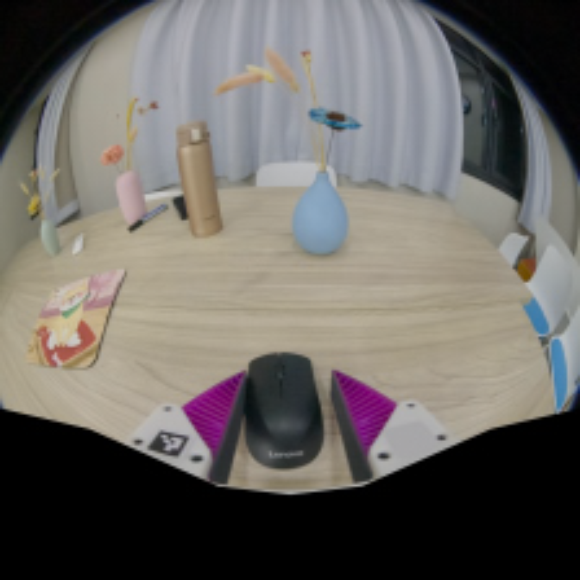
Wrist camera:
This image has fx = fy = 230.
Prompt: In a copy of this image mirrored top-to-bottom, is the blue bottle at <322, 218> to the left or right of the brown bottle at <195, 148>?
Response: right

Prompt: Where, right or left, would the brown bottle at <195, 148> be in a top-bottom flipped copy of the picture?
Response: left

